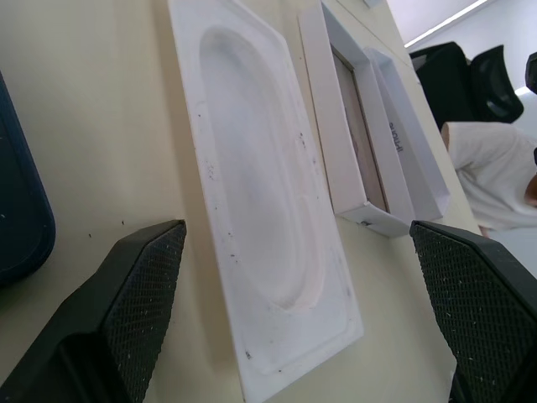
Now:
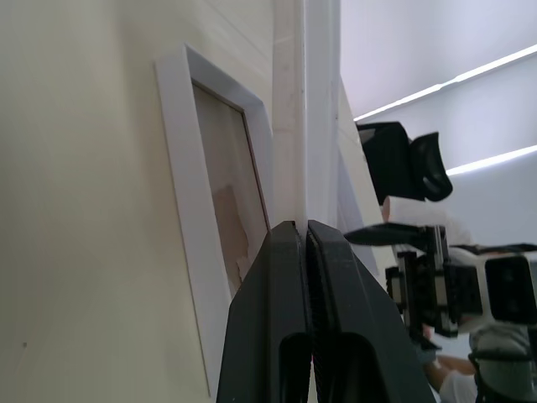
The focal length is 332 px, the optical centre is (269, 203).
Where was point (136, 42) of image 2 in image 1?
out of view
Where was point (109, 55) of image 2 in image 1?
out of view
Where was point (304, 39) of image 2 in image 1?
out of view
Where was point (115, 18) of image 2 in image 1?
out of view
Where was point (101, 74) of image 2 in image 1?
out of view
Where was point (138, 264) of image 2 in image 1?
hidden
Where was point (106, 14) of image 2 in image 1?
out of view
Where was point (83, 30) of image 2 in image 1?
out of view
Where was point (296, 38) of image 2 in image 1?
out of view
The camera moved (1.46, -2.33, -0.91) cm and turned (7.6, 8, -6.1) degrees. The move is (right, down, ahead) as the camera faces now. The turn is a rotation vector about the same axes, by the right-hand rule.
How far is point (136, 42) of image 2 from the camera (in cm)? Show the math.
Match in image 1: out of view, so can't triangulate
Depth by eye ≈ 17.3 cm
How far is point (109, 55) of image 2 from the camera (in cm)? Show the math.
Match in image 1: out of view, so can't triangulate
Depth by eye ≈ 15.3 cm
